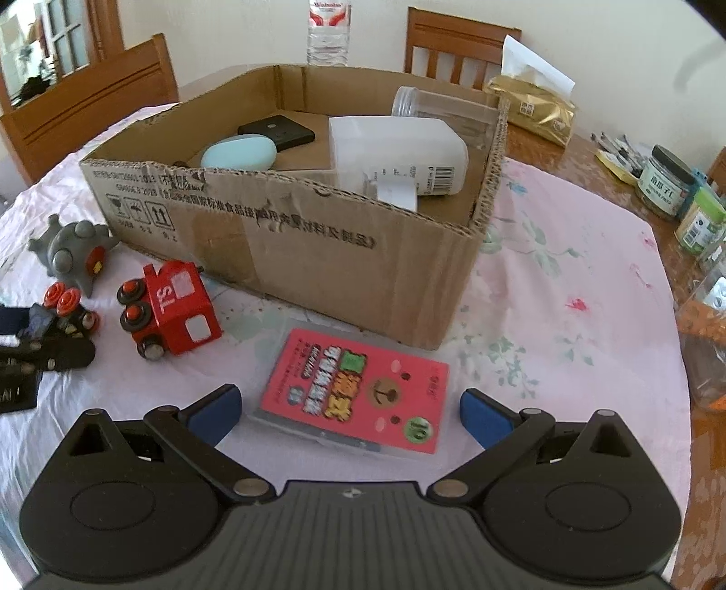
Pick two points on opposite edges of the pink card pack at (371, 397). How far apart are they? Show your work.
Physical span ≈ 7.8 cm
Opposite edges: (272, 372), (442, 415)
Apparent span = √((442 - 272)² + (415 - 372)²) = 175 px
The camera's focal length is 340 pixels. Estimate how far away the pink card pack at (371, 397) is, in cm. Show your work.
Depth = focal length × physical span / apparent span = 340 × 7.8 / 175 = 15.2 cm
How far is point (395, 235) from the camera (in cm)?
11.4
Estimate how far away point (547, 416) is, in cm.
8.3
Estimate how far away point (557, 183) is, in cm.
28.3
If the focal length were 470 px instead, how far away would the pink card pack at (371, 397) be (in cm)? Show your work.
Depth = focal length × physical span / apparent span = 470 × 7.8 / 175 = 20.9 cm
